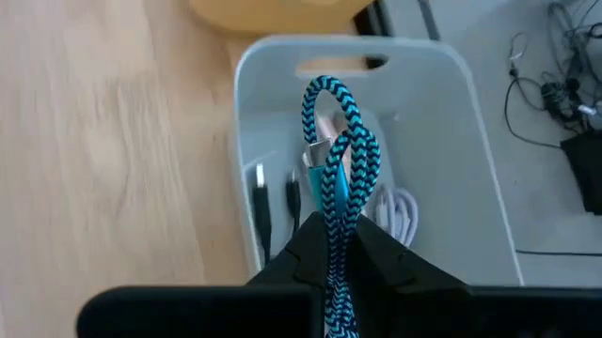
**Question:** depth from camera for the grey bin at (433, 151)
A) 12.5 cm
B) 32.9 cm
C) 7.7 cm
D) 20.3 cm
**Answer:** D)

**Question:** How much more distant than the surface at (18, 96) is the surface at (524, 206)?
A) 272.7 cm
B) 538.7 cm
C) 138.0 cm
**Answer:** C)

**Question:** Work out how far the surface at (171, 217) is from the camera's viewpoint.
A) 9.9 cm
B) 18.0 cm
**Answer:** B)

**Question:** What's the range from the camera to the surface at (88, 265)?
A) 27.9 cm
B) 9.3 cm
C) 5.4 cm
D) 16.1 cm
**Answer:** D)

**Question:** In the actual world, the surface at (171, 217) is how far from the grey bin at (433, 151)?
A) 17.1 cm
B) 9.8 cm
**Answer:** A)

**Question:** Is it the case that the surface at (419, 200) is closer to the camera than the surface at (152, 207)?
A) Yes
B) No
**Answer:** B)

